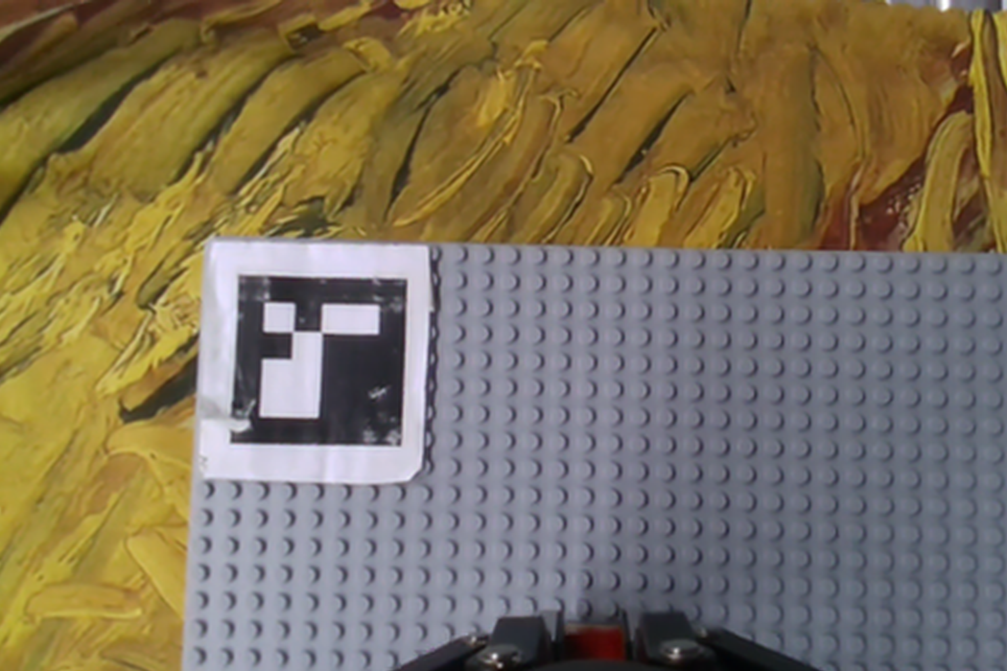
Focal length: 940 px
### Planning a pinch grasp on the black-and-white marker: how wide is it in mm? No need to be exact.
66 mm

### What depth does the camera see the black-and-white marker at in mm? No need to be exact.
282 mm

